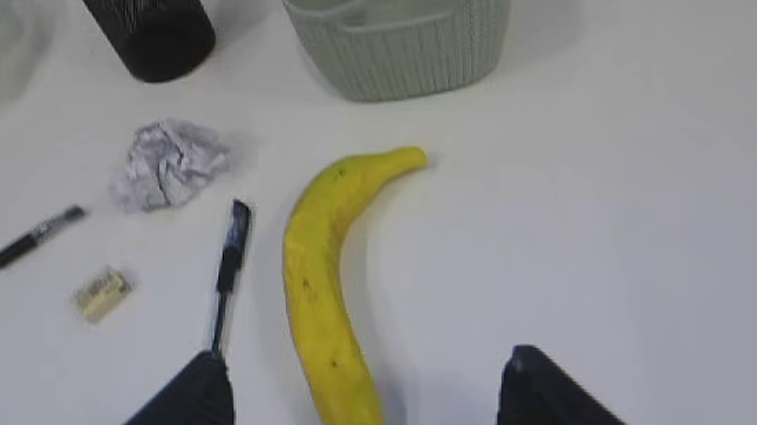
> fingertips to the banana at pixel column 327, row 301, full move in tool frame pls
Left by 1.4 cm, down by 11.5 cm, forward by 21.6 cm
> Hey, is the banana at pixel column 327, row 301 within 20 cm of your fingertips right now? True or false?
False
